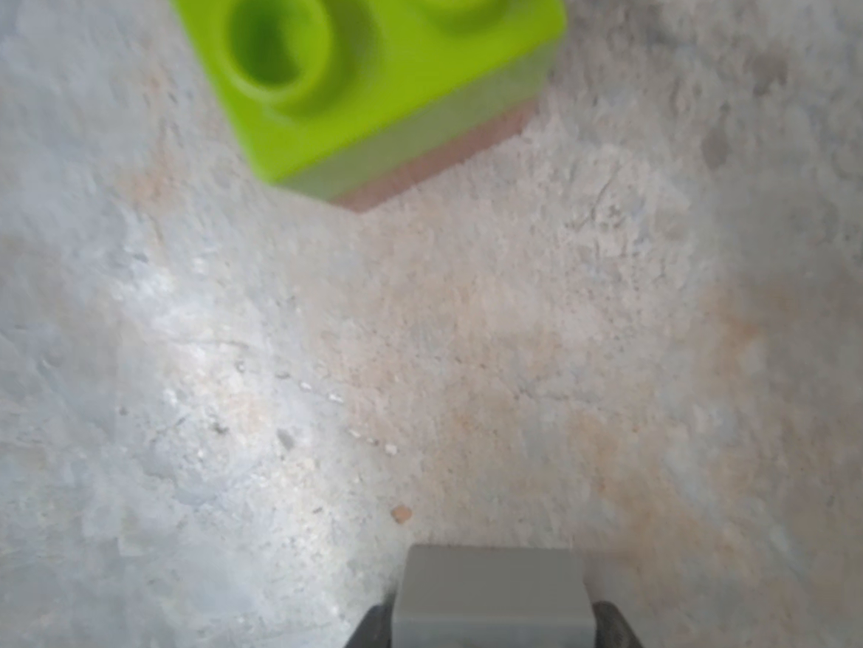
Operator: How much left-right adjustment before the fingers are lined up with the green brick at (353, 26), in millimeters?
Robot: left by 13 millimeters
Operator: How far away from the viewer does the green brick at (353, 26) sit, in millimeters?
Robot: approximately 47 millimeters
